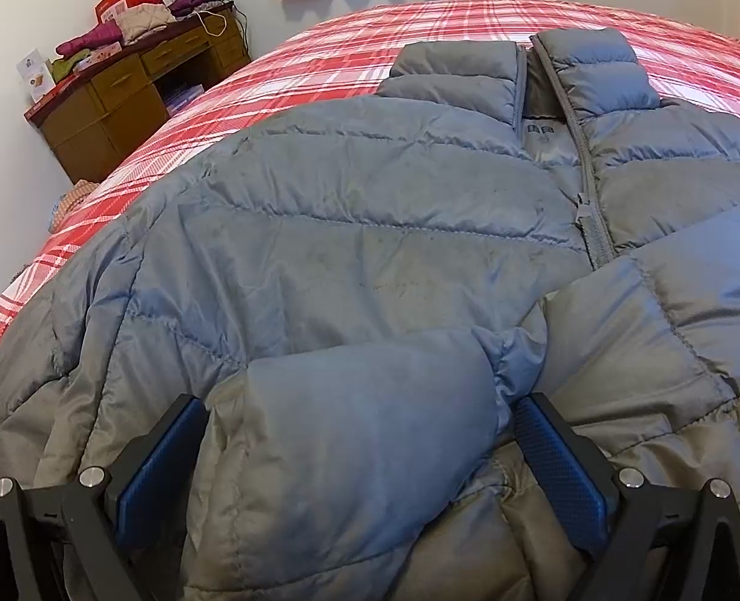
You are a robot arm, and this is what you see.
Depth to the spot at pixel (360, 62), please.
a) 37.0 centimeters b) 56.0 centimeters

a

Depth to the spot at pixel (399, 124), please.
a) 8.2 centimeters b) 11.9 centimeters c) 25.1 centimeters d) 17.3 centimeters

d

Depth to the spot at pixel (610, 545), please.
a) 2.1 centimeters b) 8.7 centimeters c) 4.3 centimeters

c

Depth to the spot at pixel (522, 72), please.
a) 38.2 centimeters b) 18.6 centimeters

b

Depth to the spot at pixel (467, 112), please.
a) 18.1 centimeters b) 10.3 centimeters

a

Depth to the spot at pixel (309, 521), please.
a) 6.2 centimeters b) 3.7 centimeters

a

